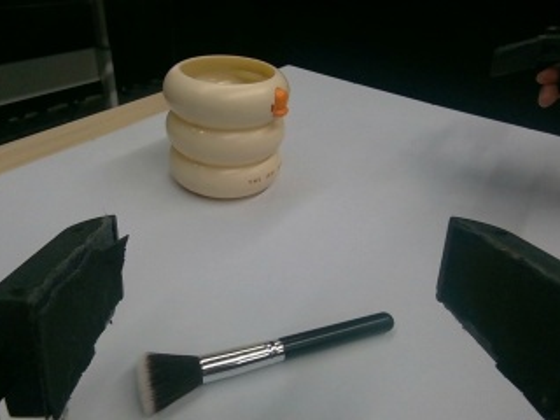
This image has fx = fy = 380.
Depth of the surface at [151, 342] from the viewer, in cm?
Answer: 21.2
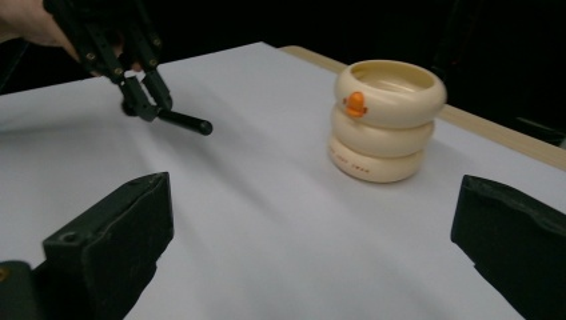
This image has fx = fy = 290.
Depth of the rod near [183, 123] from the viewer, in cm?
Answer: 24.0
